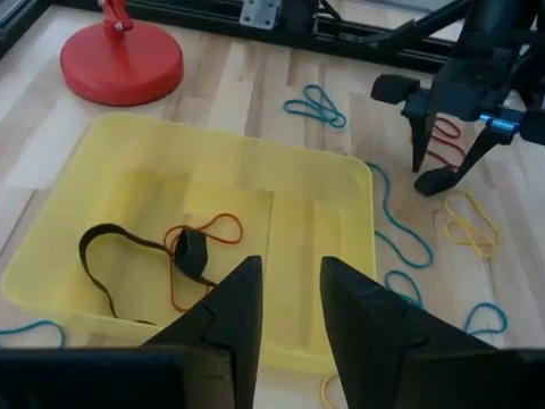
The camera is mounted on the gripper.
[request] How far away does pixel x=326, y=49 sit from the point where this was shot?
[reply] Pixel x=326, y=49 sits about 55.5 centimetres away.
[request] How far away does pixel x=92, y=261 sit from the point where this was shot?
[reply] Pixel x=92, y=261 sits about 31.1 centimetres away.
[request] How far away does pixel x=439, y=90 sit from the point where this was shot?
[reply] Pixel x=439, y=90 sits about 33.4 centimetres away.
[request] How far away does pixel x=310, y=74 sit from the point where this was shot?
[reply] Pixel x=310, y=74 sits about 52.4 centimetres away.
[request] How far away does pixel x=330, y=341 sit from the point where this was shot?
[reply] Pixel x=330, y=341 sits about 9.5 centimetres away.
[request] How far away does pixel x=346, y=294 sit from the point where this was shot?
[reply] Pixel x=346, y=294 sits about 8.3 centimetres away.
